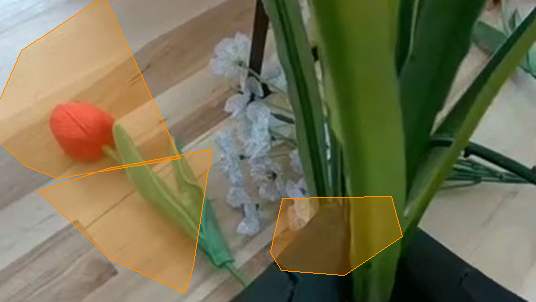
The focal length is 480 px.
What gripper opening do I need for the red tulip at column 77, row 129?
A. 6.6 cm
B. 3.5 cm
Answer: B
